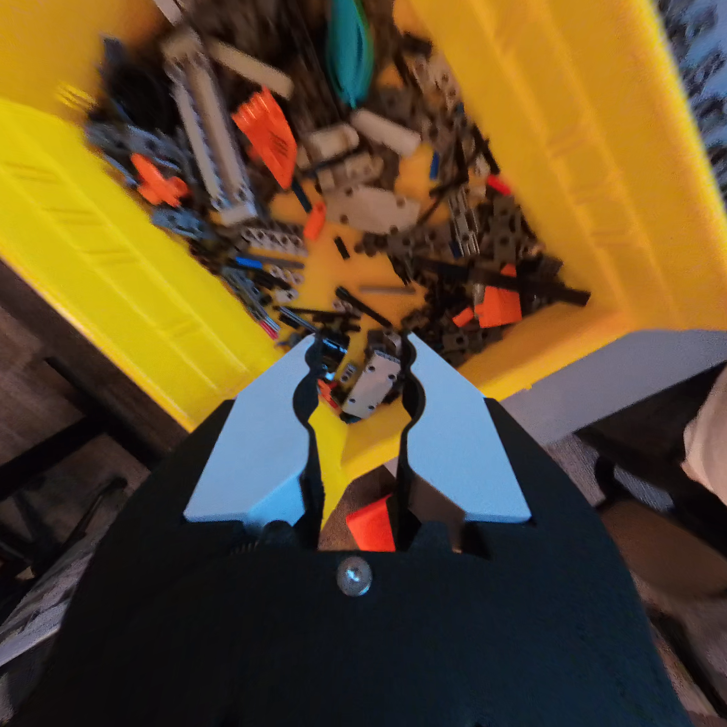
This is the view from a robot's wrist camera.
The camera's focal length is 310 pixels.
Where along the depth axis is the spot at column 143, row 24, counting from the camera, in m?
The camera is 0.161 metres from the spot at column 143, row 24.
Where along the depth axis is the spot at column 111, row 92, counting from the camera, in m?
The camera is 0.162 metres from the spot at column 111, row 92.
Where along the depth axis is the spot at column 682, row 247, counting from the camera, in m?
The camera is 0.111 metres from the spot at column 682, row 247.
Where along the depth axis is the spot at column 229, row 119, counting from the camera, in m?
The camera is 0.167 metres from the spot at column 229, row 119.
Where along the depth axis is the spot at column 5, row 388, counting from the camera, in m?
The camera is 1.172 metres from the spot at column 5, row 388.
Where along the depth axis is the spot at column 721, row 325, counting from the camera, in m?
The camera is 0.117 metres from the spot at column 721, row 325.
